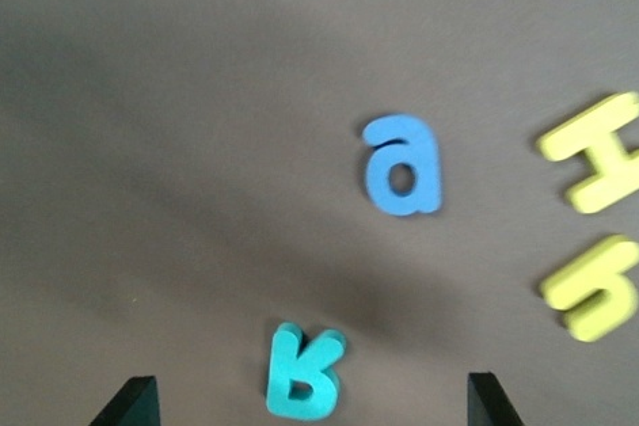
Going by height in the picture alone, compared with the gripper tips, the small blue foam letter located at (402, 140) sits higher.
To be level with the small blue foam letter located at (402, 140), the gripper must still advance 2.1 cm.
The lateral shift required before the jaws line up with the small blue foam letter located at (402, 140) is 2.9 cm right.
